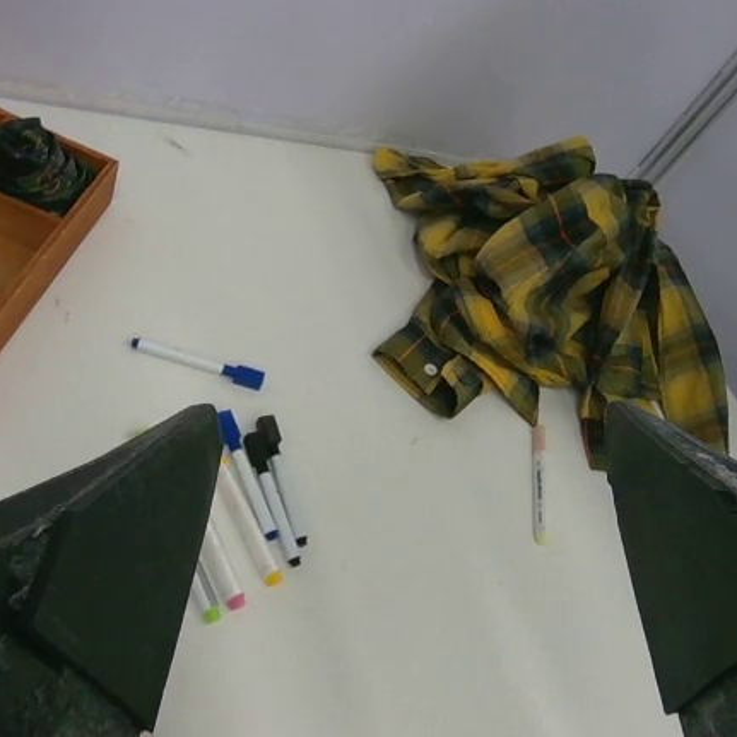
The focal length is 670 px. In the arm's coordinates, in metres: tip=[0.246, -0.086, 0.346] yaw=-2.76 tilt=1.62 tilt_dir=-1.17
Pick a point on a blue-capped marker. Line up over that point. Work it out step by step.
Blue-capped marker: pixel (243, 377)
Going straight down, the gripper lands at: (158, 727)
Error right in the picture ≈ 0.005 m
Error up in the picture ≈ 0.245 m
Picture right, in the arm's axes = (cos(yaw), sin(yaw)) = (cos(-2.76), sin(-2.76)) = (-0.928, -0.372)
Picture up, in the arm's axes = (-sin(yaw), cos(yaw)) = (0.372, -0.928)
Move = error right × picture right + error up × picture up = 0.005 × (-0.928, -0.372) + 0.245 × (0.372, -0.928) = (0.086, -0.229) m
Goal = tip + move = (0.246, -0.086) + (0.086, -0.229) = (0.332, -0.315) m
Length of the move = √(0.086² + (-0.229)²) = 0.245 m
Lined up before moving (within 0.02 m)? 0.245 ≥ 0.02, so no
